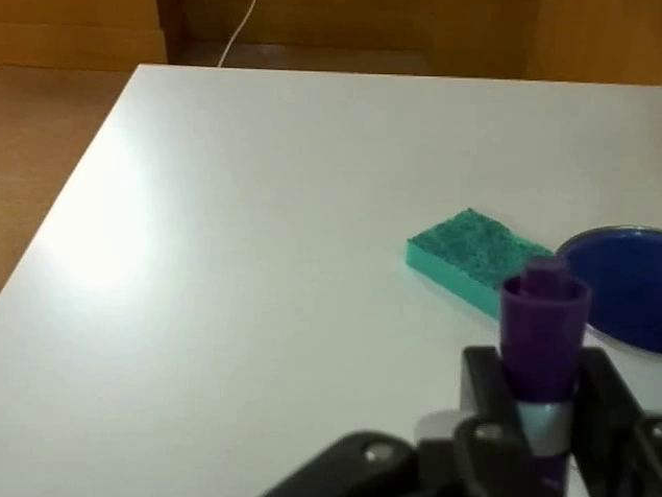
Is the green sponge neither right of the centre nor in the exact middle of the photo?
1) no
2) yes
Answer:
1
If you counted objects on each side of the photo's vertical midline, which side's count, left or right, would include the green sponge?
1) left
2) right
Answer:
2
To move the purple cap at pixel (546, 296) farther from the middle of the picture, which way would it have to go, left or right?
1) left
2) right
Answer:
2
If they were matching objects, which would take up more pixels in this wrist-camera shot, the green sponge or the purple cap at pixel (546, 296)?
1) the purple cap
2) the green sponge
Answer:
1
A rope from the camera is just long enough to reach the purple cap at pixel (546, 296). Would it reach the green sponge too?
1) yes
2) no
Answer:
2
